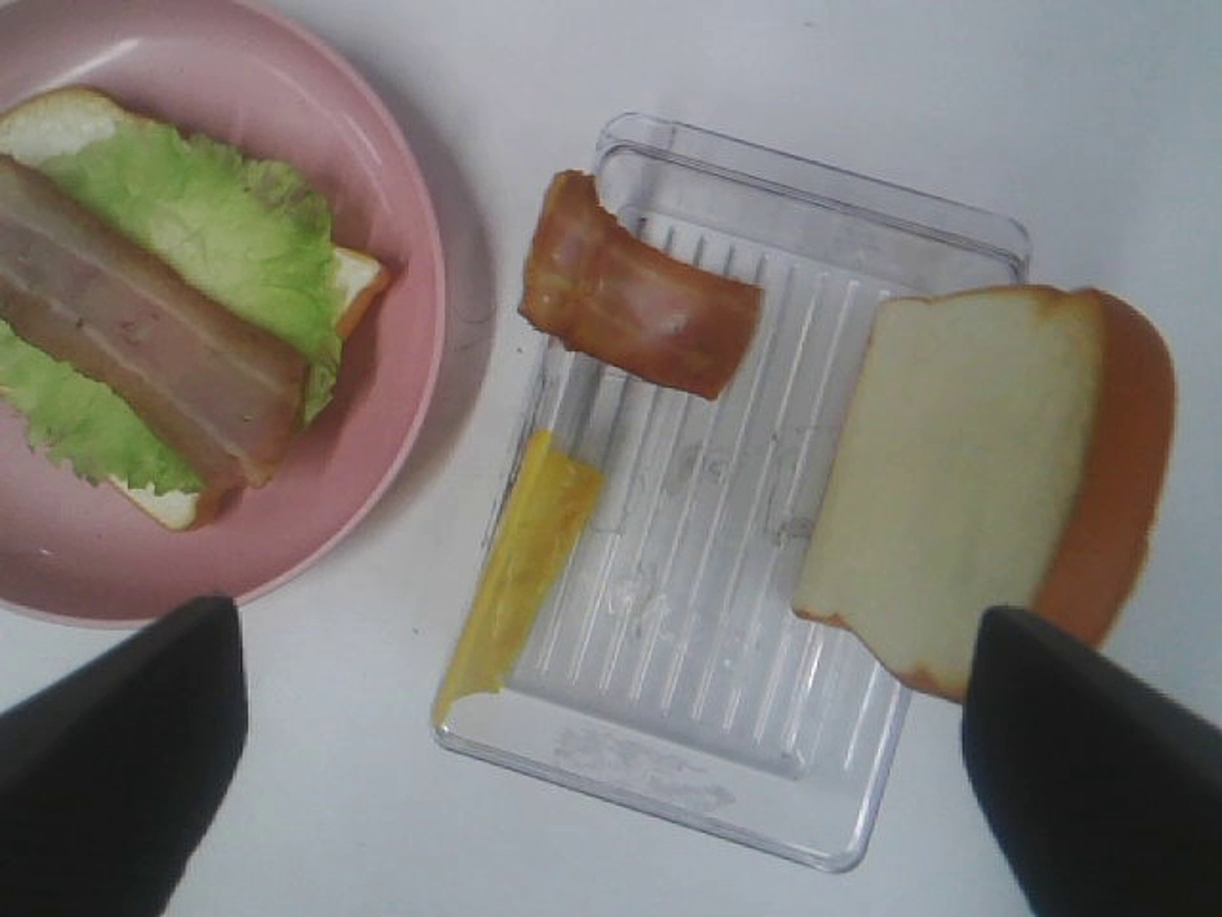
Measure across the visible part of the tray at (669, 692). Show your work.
Physical size ≈ 22.6 cm
Edges: (642, 811), (825, 166)
Apparent size = √((825 - 642)² + (811 - 166)²) = 670 px
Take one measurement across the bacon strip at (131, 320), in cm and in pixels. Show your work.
Physical size ≈ 4.1 cm
Edges: (93, 377), (168, 268)
Apparent size = √((168 - 93)² + (377 - 268)²) = 132 px
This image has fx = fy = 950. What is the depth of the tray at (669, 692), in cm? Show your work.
Depth = focal length × physical size / apparent size = 950 × 22.6 / 670 = 32.0 cm
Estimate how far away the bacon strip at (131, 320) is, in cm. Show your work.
Depth = focal length × physical size / apparent size = 950 × 4.1 / 132 = 29.5 cm
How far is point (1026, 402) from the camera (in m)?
0.214
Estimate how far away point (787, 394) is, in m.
0.323
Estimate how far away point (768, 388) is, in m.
0.323
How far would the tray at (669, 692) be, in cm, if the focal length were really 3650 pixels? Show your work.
Depth = focal length × physical size / apparent size = 3650 × 22.6 / 670 = 123.1 cm
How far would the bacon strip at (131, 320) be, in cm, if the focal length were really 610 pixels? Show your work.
Depth = focal length × physical size / apparent size = 610 × 4.1 / 132 = 18.9 cm
